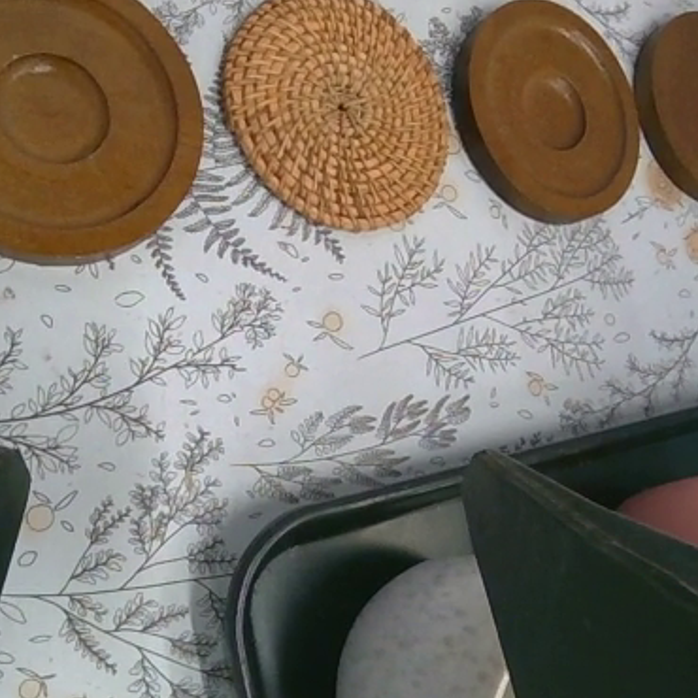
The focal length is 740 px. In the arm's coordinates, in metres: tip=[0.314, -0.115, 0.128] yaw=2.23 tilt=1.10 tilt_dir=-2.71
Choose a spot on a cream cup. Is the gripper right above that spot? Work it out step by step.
Cream cup: at (429, 683)
Where the gripper would land: (112, 480)
Error right in the image: about 0.080 m
Error up in the image: about -0.060 m
Image right, in the arm's axes = (cos(yaw), sin(yaw)) = (cos(2.23), sin(2.23)) = (-0.612, 0.790)
Image up, in the arm's axes = (-sin(yaw), cos(yaw)) = (-0.790, -0.612)
Move = error right * image right + error up * image up = 0.080 * (-0.612, 0.790) + (-0.060) * (-0.790, -0.612) = (-0.002, 0.100) m
New position = tip + move = (0.314, -0.115) + (-0.002, 0.100) = (0.312, -0.015) m
Length of the move = sqrt((-0.002)^2 + 0.100^2) = 0.100 m
Lined up (within 0.02 m)? 0.100 >= 0.02, so no
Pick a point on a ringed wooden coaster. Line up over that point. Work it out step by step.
Ringed wooden coaster: at (44, 108)
Where the gripper would land: (112, 480)
Error right in the image: about -0.031 m
Error up in the image: about 0.128 m
Image right, in the arm's axes = (cos(yaw), sin(yaw)) = (cos(2.23), sin(2.23)) = (-0.612, 0.790)
Image up, in the arm's axes = (-sin(yaw), cos(yaw)) = (-0.790, -0.612)
Move = error right * image right + error up * image up = -0.031 * (-0.612, 0.790) + 0.128 * (-0.790, -0.612) = (-0.082, -0.103) m
New position = tip + move = (0.314, -0.115) + (-0.082, -0.103) = (0.232, -0.218) m
Length of the move = sqrt((-0.082)^2 + (-0.103)^2) = 0.132 m
Lined up to begin with (within 0.02 m)? 0.132 >= 0.02, so no
